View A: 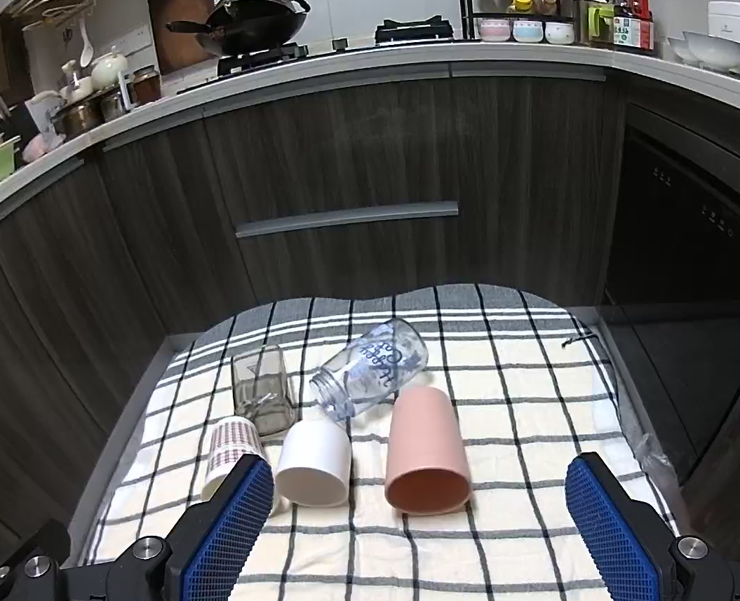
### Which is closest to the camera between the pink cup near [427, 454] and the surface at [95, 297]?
the pink cup near [427, 454]

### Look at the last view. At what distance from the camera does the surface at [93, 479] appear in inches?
36.3 inches

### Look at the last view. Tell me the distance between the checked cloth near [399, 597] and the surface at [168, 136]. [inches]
43.9 inches

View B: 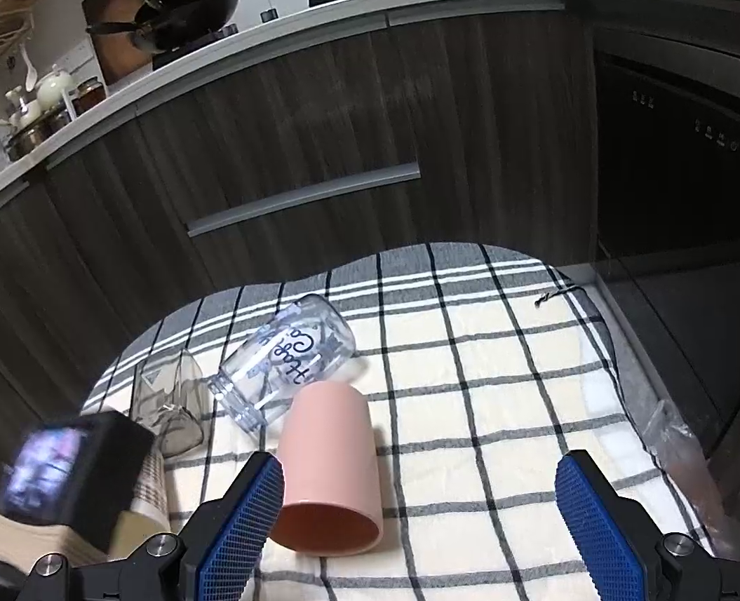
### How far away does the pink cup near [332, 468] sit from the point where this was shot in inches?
9.2 inches

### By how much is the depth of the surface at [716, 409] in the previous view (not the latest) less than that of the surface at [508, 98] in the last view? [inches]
11.0 inches

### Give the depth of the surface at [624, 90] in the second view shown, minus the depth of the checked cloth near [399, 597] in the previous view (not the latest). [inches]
12.9 inches

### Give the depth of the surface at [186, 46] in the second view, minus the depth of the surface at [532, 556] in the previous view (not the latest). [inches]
26.2 inches

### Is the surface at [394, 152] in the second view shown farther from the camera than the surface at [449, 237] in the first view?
no

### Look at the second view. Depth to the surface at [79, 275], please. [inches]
41.7 inches

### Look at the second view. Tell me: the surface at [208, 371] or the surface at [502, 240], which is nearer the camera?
the surface at [208, 371]

